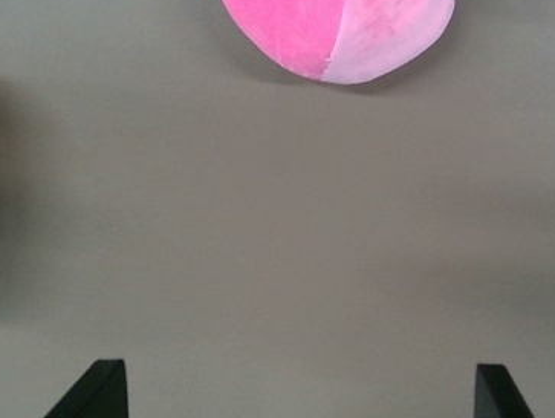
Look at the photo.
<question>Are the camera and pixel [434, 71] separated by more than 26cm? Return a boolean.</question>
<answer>true</answer>
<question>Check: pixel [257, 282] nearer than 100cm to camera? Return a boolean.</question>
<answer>true</answer>
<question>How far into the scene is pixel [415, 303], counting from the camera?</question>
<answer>59.5cm</answer>
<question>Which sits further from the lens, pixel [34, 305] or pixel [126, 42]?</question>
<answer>pixel [34, 305]</answer>
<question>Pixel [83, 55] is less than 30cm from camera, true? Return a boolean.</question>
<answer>false</answer>
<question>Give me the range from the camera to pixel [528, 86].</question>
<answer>52.0cm</answer>
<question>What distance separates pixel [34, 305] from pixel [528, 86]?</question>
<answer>53.7cm</answer>
